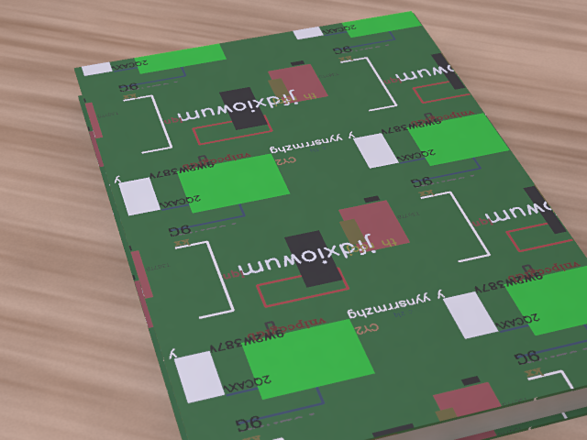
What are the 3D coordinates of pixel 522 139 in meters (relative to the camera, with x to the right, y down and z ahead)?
(0.076, -0.027, 0.420)

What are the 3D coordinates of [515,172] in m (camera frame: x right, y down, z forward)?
(0.068, -0.014, 0.387)

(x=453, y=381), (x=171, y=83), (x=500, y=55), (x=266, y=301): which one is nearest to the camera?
(x=453, y=381)

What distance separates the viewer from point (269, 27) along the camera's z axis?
0.472 metres

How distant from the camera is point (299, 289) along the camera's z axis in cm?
34.9

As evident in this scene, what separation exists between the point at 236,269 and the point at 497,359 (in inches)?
3.04

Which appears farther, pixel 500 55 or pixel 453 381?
pixel 500 55

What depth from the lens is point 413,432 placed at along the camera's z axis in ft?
1.039

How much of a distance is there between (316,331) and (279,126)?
0.092 meters

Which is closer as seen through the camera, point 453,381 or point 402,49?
point 453,381

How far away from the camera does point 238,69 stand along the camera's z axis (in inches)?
16.92

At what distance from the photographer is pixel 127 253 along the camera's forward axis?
14.86 inches

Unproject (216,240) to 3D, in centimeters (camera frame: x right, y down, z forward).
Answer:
(-2.2, 0.6, 36.4)

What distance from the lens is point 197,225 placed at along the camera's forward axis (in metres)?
0.369

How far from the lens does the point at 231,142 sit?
39.9 centimetres

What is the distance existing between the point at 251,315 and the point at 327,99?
102 millimetres

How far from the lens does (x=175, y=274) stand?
35.4 cm

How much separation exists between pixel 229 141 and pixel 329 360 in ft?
0.321

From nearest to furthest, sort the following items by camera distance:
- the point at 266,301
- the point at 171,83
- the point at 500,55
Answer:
1. the point at 266,301
2. the point at 171,83
3. the point at 500,55

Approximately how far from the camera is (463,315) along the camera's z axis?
0.341m

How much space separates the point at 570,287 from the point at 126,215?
0.130 metres

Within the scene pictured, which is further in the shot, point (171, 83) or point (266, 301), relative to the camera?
point (171, 83)

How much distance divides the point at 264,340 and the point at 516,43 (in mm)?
185
